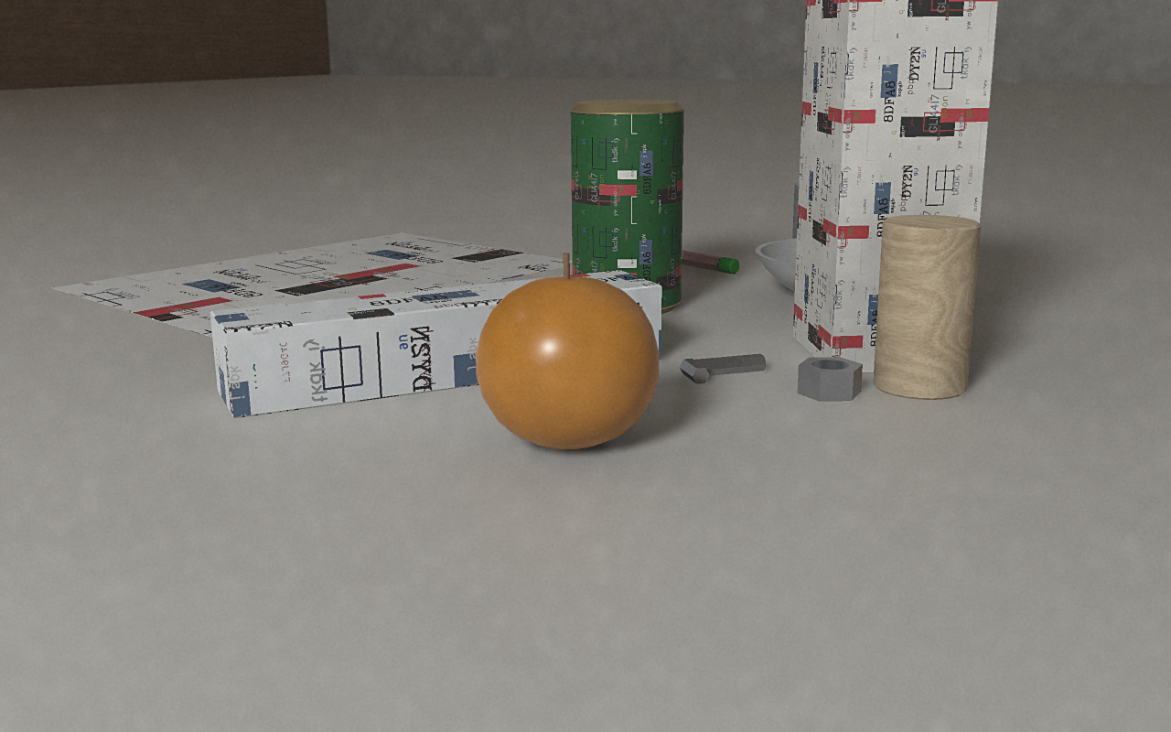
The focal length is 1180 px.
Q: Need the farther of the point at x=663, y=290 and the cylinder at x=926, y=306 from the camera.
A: point at x=663, y=290
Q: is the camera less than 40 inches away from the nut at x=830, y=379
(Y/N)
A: Y
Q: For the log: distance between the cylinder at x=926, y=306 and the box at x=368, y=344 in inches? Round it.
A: 10
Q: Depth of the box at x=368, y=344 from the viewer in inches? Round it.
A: 21
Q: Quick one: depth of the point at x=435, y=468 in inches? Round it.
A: 18
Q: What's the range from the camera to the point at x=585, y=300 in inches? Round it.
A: 18
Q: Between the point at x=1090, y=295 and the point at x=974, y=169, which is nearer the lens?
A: point at x=974, y=169
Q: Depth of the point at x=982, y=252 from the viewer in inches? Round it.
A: 35
